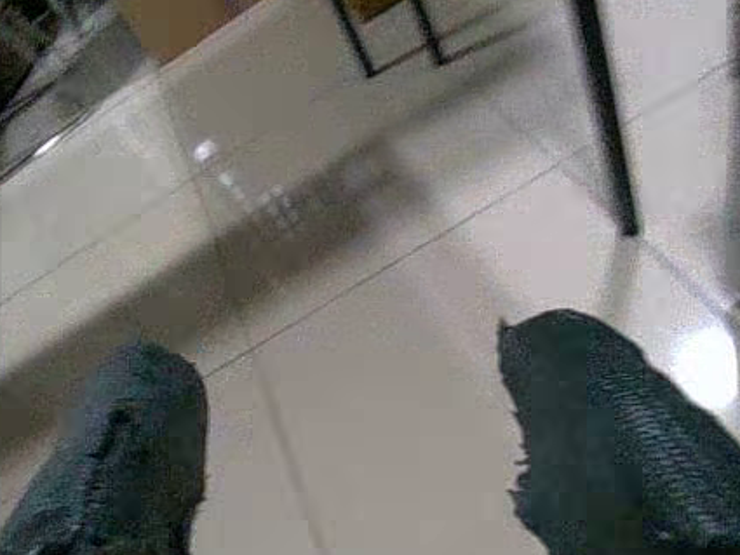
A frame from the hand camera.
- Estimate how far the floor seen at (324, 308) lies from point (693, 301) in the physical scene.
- 19.7 inches.
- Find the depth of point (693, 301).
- 33.7 inches.
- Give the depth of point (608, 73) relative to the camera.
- 31.0 inches.
